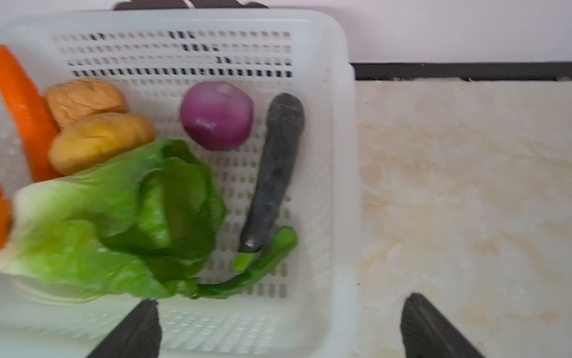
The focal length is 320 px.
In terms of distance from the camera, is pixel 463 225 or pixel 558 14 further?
pixel 558 14

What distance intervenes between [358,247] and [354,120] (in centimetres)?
8.4

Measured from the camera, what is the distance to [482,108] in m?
0.34

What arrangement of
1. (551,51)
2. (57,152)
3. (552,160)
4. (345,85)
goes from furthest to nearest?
1. (551,51)
2. (552,160)
3. (57,152)
4. (345,85)

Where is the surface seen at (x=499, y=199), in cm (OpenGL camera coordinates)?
(20.0, -1.6, -30.6)

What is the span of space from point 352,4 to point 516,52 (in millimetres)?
213

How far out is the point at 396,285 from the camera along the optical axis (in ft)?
0.94

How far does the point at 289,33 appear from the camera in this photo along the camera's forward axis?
28.7cm

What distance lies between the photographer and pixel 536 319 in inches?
10.71

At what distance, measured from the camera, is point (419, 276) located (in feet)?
0.95

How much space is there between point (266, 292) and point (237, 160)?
0.414 ft

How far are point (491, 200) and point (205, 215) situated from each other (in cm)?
26.3

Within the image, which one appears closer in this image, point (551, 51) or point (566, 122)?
point (566, 122)

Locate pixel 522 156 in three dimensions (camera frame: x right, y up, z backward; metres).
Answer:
(0.235, 0.023, -0.320)

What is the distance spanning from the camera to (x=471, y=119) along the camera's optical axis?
1.112 ft

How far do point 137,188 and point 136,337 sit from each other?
140mm

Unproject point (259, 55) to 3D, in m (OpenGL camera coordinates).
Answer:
(-0.028, 0.119, -0.310)

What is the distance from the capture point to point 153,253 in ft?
0.70

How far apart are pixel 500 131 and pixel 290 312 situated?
271 millimetres

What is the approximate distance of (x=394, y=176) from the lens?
12.67 inches

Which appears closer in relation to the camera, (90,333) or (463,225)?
(90,333)

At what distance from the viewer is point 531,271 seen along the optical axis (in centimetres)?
28.4

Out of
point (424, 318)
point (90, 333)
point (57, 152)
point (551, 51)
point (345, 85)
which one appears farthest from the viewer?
point (551, 51)
